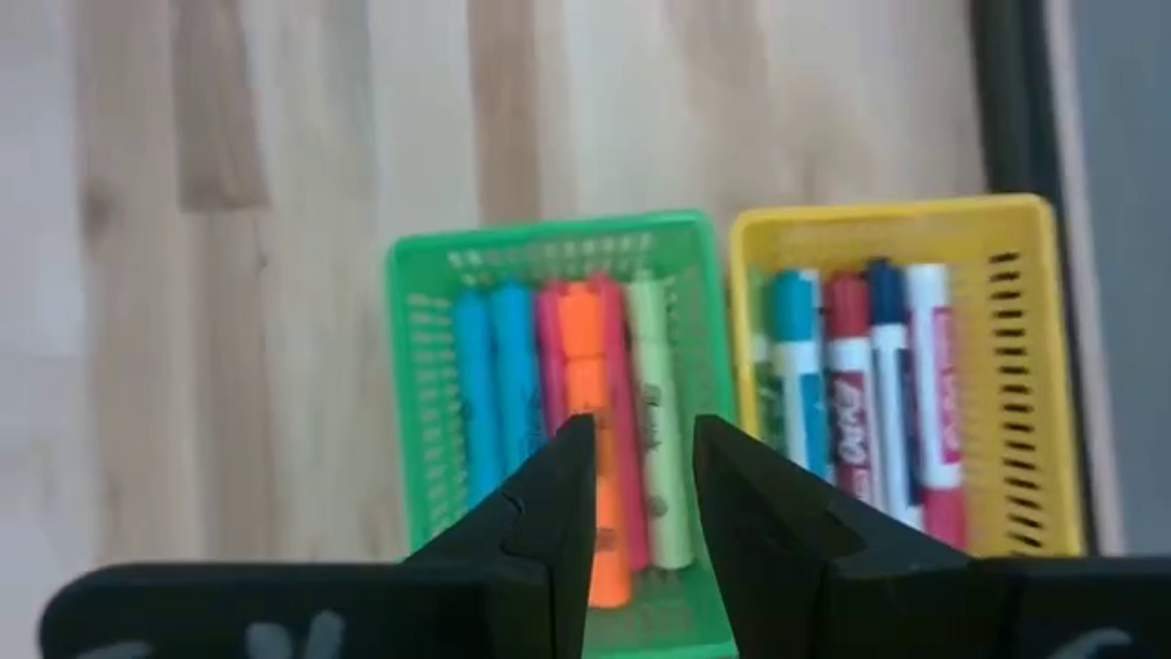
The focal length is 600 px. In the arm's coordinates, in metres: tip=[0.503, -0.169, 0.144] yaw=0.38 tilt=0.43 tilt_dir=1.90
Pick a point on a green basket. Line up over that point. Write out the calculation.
Green basket: pixel (672, 623)
Where the gripper would land: (607, 401)
Offset right in the image: about 0.023 m
Offset up in the image: about -0.077 m
Image right, in the arm's axes = (cos(yaw), sin(yaw)) = (cos(0.38), sin(0.38)) = (0.929, 0.371)
Image up, in the arm's axes = (-sin(yaw), cos(yaw)) = (-0.371, 0.929)
Move = offset right * image right + offset up * image up = 0.023 * (0.929, 0.371) + (-0.077) * (-0.371, 0.929) = (0.050, -0.063) m
Target = tip + move = (0.503, -0.169) + (0.050, -0.063) = (0.553, -0.232) m
Distance to move = sqrt(0.050^2 + (-0.063)^2) = 0.080 m
Lined up before moving (within 0.02 m)? 0.080 >= 0.02, so no
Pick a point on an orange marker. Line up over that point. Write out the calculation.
Orange marker: pixel (579, 302)
Where the gripper would land: (607, 401)
Offset right in the image: about -0.011 m
Offset up in the image: about 0.038 m
Image right, in the arm's axes = (cos(yaw), sin(yaw)) = (cos(0.38), sin(0.38)) = (0.929, 0.371)
Image up, in the arm's axes = (-sin(yaw), cos(yaw)) = (-0.371, 0.929)
Move = offset right * image right + offset up * image up = -0.011 * (0.929, 0.371) + 0.038 * (-0.371, 0.929) = (-0.024, 0.031) m
Target = tip + move = (0.503, -0.169) + (-0.024, 0.031) = (0.479, -0.138) m
Distance to move = sqrt((-0.024)^2 + 0.031^2) = 0.039 m
Lined up before moving (within 0.02 m)? 0.039 >= 0.02, so no
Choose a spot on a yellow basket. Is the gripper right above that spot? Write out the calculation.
Yellow basket: pixel (985, 235)
Where the gripper would land: (607, 401)
Offset right in the image: about 0.141 m
Offset up in the image: about 0.063 m
Image right, in the arm's axes = (cos(yaw), sin(yaw)) = (cos(0.38), sin(0.38)) = (0.929, 0.371)
Image up, in the arm's axes = (-sin(yaw), cos(yaw)) = (-0.371, 0.929)
Move = offset right * image right + offset up * image up = 0.141 * (0.929, 0.371) + 0.063 * (-0.371, 0.929) = (0.108, 0.111) m
Target = tip + move = (0.503, -0.169) + (0.108, 0.111) = (0.611, -0.058) m
Distance to move = sqrt(0.108^2 + 0.111^2) = 0.155 m
Lined up (within 0.02 m)? 0.155 >= 0.02, so no
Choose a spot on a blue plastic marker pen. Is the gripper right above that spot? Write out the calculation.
Blue plastic marker pen: pixel (472, 319)
Where the gripper would land: (607, 401)
Offset right in the image: about -0.054 m
Offset up in the image: about 0.032 m
Image right, in the arm's axes = (cos(yaw), sin(yaw)) = (cos(0.38), sin(0.38)) = (0.929, 0.371)
Image up, in the arm's axes = (-sin(yaw), cos(yaw)) = (-0.371, 0.929)
Move = offset right * image right + offset up * image up = -0.054 * (0.929, 0.371) + 0.032 * (-0.371, 0.929) = (-0.062, 0.010) m
Target = tip + move = (0.503, -0.169) + (-0.062, 0.010) = (0.441, -0.159) m
Distance to move = sqrt((-0.062)^2 + 0.010^2) = 0.063 m
Lined up (within 0.02 m)? 0.063 >= 0.02, so no
